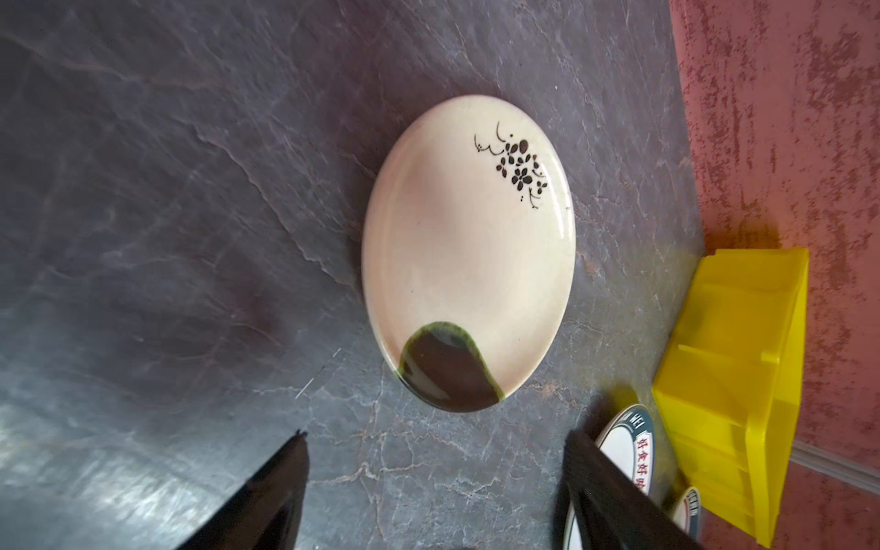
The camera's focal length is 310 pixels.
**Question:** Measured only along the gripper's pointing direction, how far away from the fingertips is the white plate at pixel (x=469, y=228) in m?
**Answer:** ~0.098 metres.

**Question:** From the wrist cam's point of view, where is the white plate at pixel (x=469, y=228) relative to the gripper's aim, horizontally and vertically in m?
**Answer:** 0.017 metres right; 0.032 metres up.

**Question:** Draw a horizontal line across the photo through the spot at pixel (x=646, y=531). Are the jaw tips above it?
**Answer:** Yes.

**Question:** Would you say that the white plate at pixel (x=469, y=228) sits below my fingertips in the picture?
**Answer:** No.

